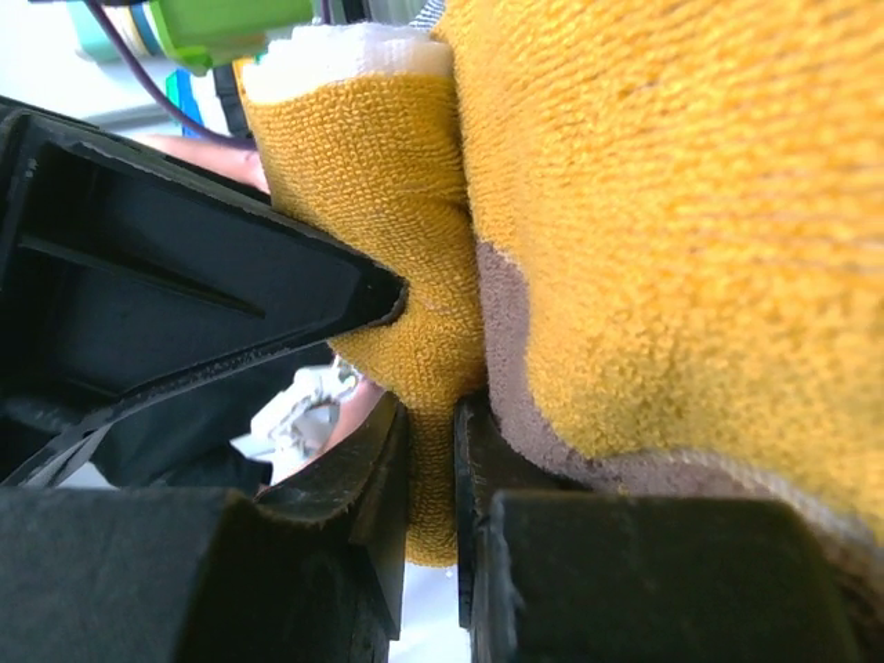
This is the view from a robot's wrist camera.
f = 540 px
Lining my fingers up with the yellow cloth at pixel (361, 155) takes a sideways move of 1.4 centimetres to the left.
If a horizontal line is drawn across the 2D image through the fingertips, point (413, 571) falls below it.
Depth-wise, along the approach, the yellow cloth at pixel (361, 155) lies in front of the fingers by 2.0 centimetres.
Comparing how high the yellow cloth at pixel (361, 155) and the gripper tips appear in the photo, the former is higher.
